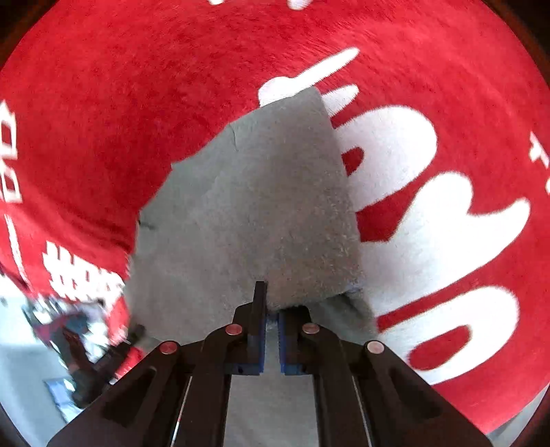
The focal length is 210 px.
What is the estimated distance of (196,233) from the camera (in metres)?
0.223

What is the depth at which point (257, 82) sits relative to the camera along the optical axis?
192 mm

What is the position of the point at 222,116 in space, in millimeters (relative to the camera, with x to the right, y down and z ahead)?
(-56, -143, 222)

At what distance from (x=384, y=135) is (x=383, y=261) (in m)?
0.088

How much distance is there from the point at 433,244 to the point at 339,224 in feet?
0.214

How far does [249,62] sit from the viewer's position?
16.9cm

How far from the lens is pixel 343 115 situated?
14.1 cm

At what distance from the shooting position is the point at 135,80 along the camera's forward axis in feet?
0.443

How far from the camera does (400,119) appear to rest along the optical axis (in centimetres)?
11.6

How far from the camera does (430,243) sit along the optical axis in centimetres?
10.5

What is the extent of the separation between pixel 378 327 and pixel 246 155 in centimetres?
17.3

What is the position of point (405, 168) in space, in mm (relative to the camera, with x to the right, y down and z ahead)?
(91, -45, 115)

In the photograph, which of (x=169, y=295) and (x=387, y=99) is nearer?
(x=387, y=99)

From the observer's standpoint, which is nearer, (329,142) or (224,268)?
(329,142)

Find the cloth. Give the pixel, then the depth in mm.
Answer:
[430,213], 106 mm

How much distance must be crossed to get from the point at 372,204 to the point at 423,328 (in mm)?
92

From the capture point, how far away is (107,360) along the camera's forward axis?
189mm

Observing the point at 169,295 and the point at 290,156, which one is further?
the point at 169,295
